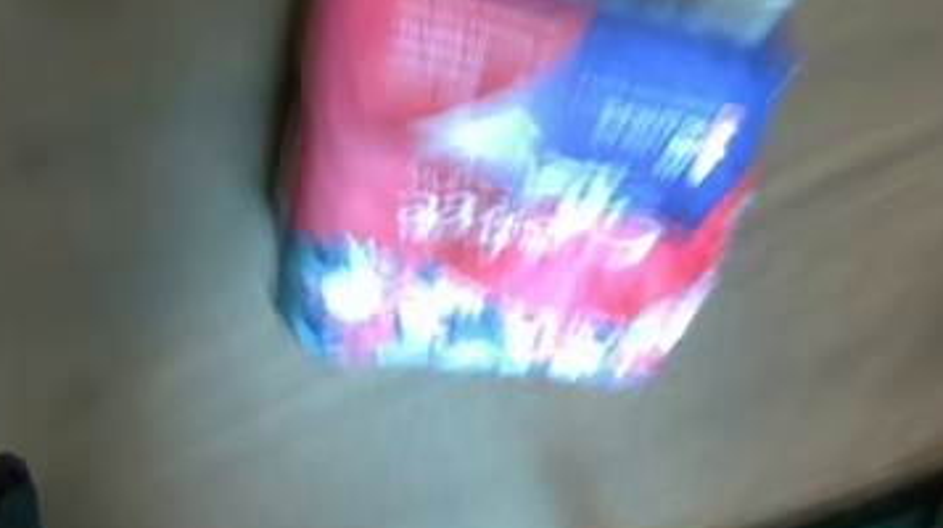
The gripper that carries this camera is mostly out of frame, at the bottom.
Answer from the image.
- does the red-and-blue packet fall within 7.1 centimetres of gripper tips
Reply YES or NO.
- NO.
